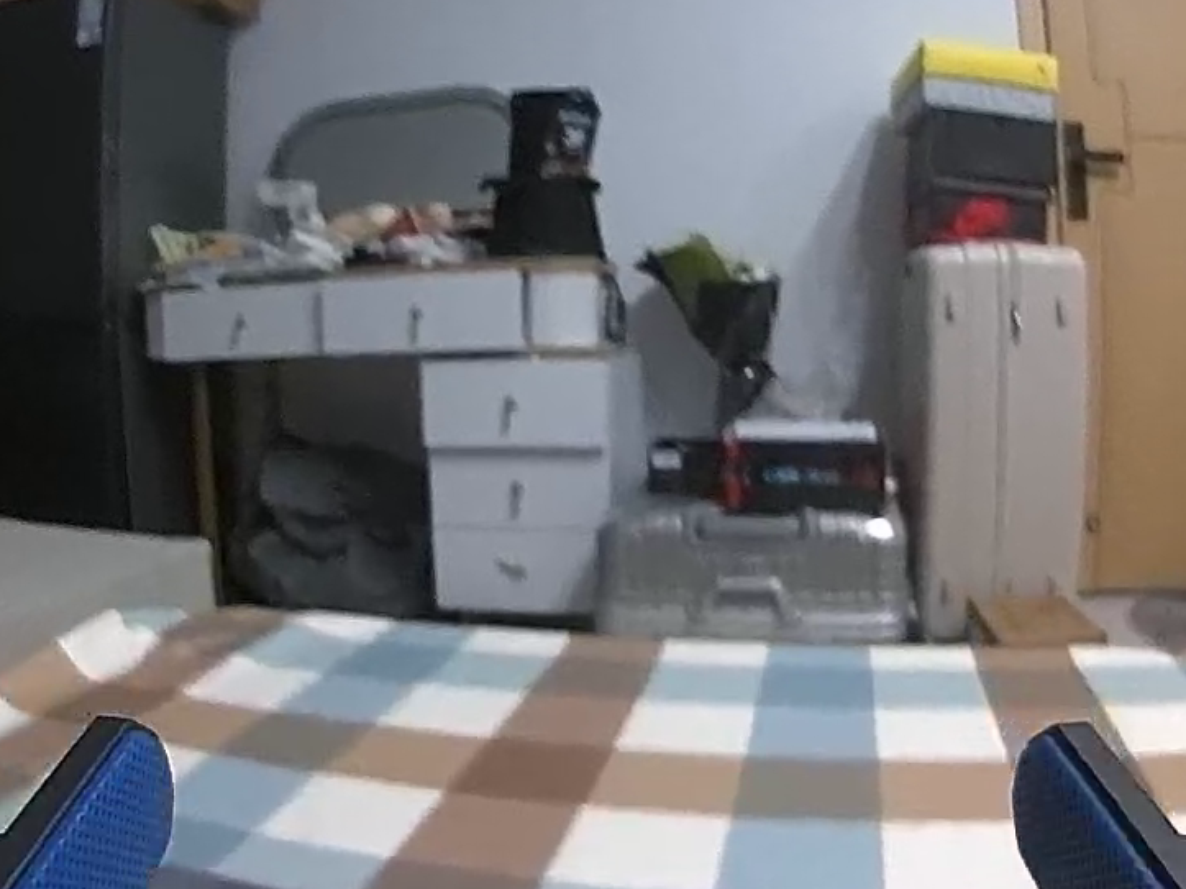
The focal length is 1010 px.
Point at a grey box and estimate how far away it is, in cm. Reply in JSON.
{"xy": [683, 563], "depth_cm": 149.3}
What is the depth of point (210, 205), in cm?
224.6
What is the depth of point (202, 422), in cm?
204.1
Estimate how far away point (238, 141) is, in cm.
229.9
